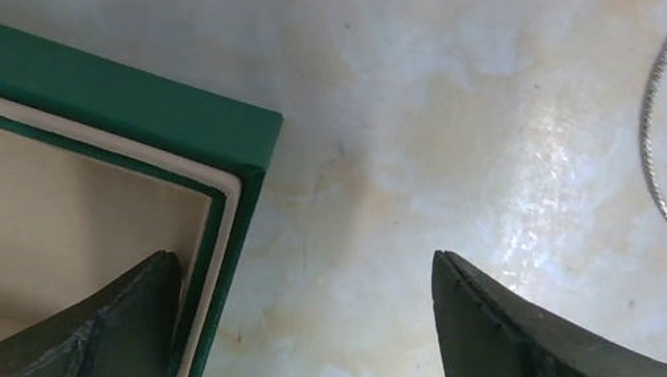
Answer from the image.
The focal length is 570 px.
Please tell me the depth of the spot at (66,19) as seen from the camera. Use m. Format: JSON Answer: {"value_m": 0.168}
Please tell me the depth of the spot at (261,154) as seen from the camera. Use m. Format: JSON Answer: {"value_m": 0.139}
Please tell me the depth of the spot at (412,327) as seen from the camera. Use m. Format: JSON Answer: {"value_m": 0.203}
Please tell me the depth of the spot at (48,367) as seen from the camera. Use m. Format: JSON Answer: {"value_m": 0.074}
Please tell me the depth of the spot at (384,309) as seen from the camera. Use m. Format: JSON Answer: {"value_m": 0.201}
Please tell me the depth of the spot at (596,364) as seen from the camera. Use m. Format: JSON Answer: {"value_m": 0.080}
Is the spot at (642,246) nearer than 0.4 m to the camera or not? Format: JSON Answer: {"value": true}
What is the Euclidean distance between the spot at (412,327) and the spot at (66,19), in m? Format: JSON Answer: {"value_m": 0.153}
